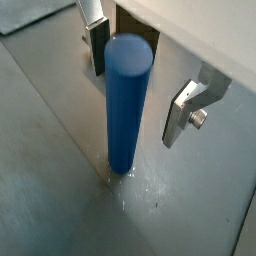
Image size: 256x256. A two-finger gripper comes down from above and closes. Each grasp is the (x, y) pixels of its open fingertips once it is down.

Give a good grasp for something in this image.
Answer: [[95, 83], [157, 92]]

